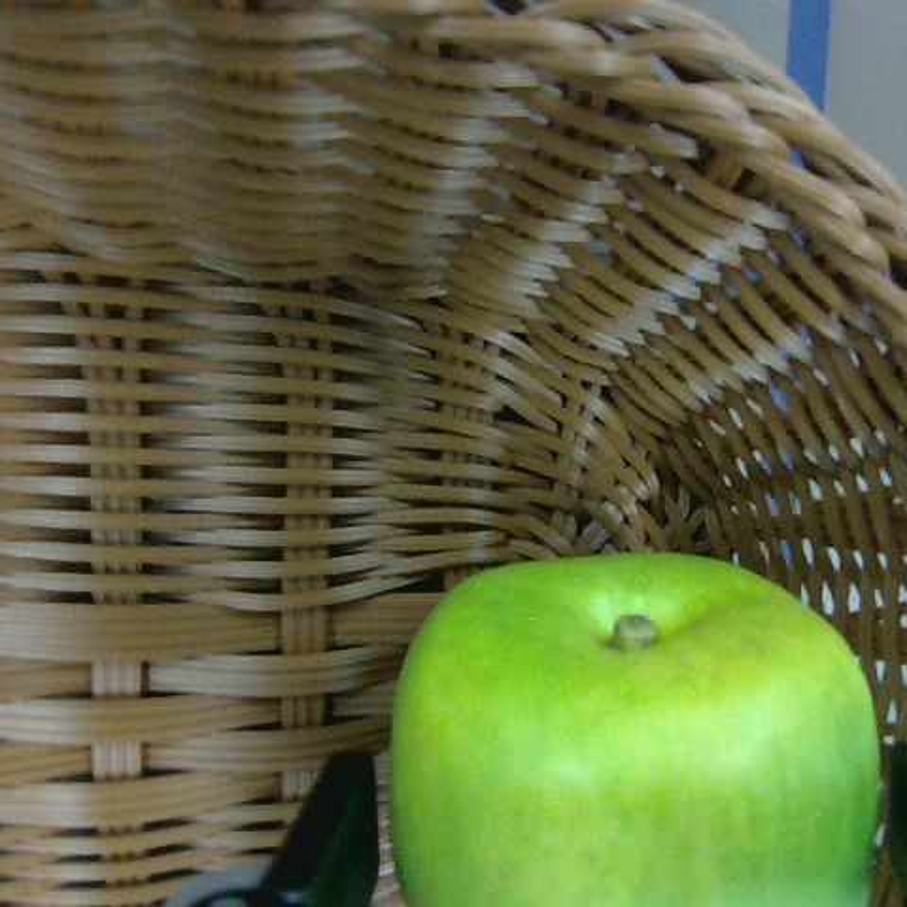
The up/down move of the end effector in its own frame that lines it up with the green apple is 23 mm up.
